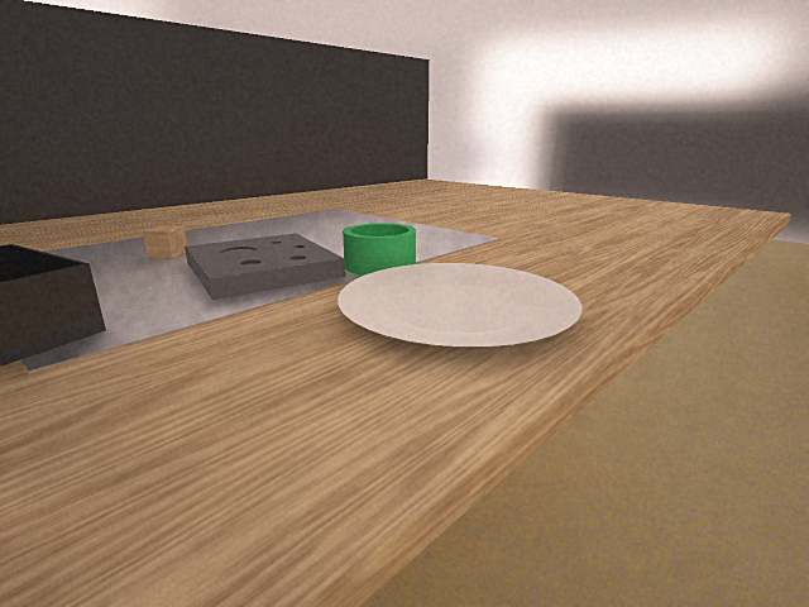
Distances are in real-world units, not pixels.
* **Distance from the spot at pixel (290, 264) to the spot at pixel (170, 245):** 8.9 inches
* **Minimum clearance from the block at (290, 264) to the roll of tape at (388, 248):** 0.5 inches
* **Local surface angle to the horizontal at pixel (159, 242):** 90 degrees
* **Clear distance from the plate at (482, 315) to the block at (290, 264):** 1.7 inches
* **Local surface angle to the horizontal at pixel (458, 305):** 0 degrees
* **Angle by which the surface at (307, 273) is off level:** 90 degrees
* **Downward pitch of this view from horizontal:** 21 degrees
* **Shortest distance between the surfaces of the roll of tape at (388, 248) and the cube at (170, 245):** 9.8 inches
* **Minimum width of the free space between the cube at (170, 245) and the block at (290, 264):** 1.5 inches
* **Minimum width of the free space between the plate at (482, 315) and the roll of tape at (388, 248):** 0.3 inches
